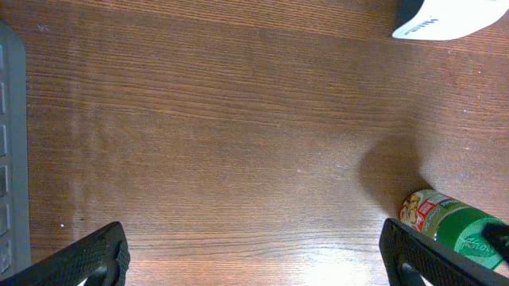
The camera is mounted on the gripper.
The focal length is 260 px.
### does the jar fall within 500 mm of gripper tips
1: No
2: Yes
2

